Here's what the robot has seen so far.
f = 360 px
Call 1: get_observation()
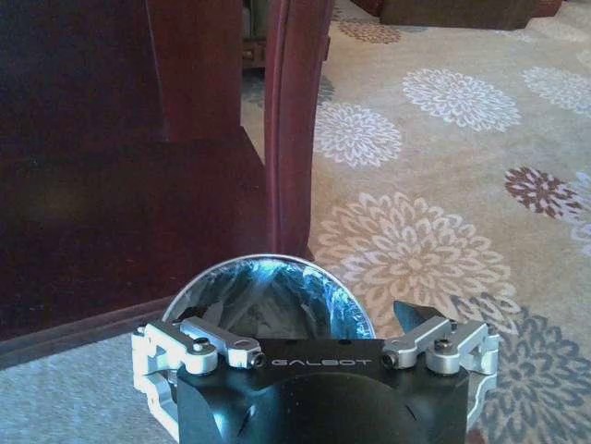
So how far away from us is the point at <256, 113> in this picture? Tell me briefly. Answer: Depth: 1.079 metres.
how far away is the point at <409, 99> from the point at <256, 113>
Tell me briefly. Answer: Around 0.559 metres.
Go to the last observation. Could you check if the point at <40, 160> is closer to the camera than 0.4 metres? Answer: no
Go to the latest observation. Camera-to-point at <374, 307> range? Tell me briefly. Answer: Its depth is about 0.699 metres.
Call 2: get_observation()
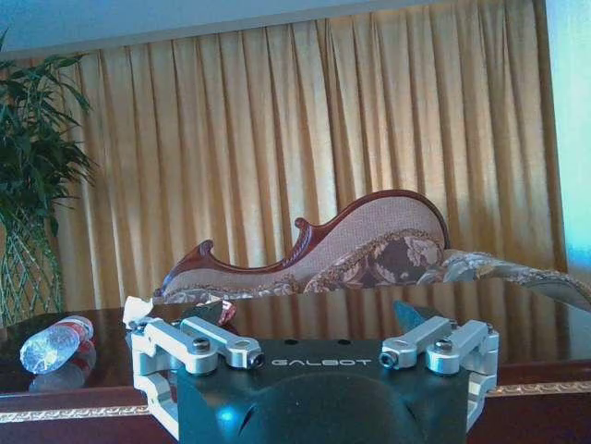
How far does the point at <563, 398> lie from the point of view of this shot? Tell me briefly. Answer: About 0.440 metres from the camera.
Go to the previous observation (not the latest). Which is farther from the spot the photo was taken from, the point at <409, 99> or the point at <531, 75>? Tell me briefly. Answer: Looks like the point at <531, 75>.
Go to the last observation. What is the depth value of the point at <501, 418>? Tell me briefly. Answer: I'd say 0.448 metres.
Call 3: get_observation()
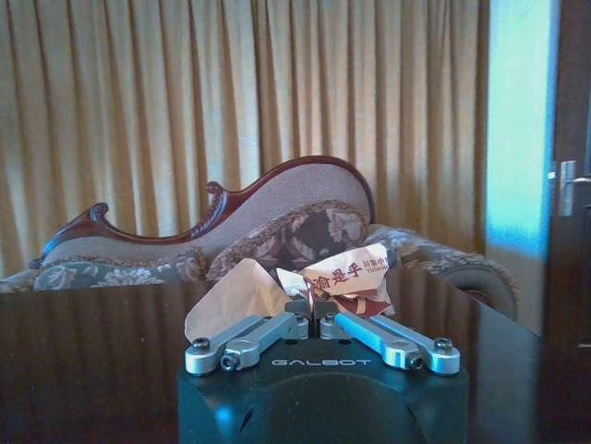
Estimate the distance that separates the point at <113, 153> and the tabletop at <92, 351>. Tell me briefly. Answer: Roughly 2.103 metres.
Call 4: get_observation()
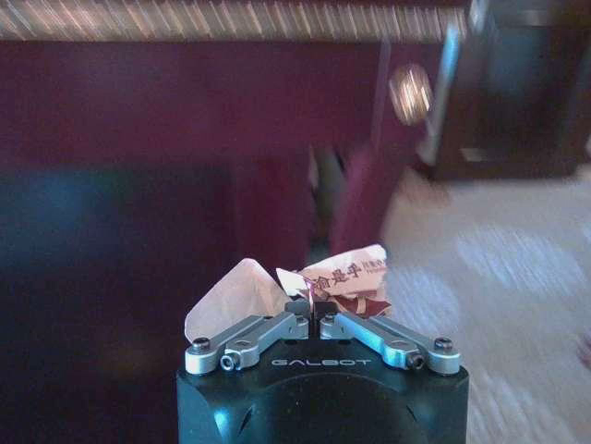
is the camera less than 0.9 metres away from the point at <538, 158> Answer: no
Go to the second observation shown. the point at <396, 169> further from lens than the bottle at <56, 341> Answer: yes
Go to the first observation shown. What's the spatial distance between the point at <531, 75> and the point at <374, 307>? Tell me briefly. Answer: roughly 1.424 metres
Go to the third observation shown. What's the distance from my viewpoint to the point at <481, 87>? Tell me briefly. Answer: About 2.386 metres.
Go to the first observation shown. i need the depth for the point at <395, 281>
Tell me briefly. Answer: Looks like 0.744 metres.
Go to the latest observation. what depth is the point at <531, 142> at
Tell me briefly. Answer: Estimated at 1.646 metres.
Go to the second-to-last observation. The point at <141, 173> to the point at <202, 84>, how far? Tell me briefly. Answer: I get 0.676 metres.
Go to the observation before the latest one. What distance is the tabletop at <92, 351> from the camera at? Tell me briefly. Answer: 0.405 metres or so.
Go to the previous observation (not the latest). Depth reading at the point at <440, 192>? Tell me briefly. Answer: The point at <440, 192> sits about 2.496 metres away.
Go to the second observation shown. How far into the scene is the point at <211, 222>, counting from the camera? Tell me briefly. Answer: Its depth is about 2.650 metres.
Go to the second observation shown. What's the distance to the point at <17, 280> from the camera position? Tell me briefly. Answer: Somewhere near 2.036 metres.
